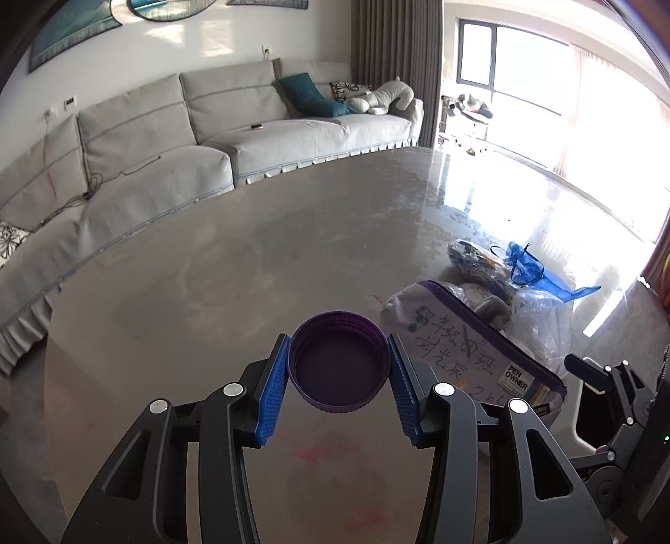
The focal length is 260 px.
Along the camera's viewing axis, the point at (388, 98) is 5 feet out.
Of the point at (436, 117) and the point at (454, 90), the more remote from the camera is the point at (454, 90).
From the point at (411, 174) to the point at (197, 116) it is 5 feet.
